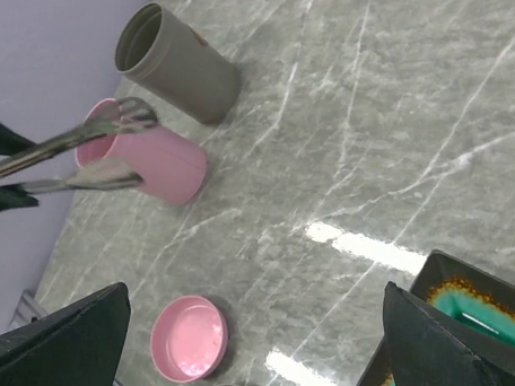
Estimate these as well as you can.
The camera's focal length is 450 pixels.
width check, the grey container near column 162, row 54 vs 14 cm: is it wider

no

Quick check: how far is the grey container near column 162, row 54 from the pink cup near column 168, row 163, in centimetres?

About 14.3 cm, straight-line.

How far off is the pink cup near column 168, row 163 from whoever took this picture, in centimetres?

About 62.7 cm from the camera.

